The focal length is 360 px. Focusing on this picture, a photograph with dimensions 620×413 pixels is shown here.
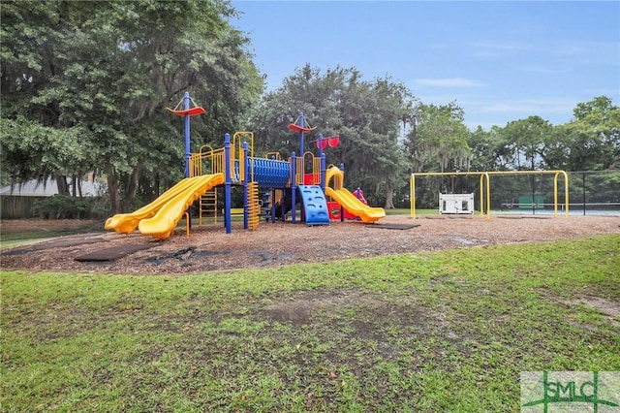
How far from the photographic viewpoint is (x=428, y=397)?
7.08ft

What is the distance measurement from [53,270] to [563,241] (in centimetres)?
938

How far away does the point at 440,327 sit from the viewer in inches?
120

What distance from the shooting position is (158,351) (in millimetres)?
2744

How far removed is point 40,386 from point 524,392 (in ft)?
10.0

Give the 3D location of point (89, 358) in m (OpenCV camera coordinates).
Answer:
(-1.63, 1.12, 2.68)

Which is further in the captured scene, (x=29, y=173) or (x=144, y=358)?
(x=29, y=173)

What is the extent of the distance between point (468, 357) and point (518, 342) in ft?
1.61

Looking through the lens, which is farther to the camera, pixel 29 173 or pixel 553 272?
pixel 29 173

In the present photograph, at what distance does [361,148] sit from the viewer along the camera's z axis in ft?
65.7

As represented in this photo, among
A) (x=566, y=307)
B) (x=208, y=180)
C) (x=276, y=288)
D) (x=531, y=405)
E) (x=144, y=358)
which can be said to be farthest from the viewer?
(x=208, y=180)

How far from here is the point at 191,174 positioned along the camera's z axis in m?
12.0

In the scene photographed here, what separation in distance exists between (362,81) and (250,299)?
788 inches

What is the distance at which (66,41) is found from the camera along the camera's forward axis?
11688mm

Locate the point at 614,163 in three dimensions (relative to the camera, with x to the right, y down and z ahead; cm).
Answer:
(2228, -315, 2659)

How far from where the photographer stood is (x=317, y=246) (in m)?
7.17

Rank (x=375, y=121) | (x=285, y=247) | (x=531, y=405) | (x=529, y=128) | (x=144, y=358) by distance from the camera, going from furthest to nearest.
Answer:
(x=529, y=128) > (x=375, y=121) > (x=285, y=247) > (x=144, y=358) > (x=531, y=405)

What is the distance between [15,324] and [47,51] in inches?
472

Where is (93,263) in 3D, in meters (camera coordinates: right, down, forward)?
(-3.81, 1.00, 6.40)

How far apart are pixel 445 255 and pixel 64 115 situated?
11.9m

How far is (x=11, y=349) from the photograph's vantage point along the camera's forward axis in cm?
290

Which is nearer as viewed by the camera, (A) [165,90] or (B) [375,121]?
(A) [165,90]

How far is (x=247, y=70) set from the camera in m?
16.4
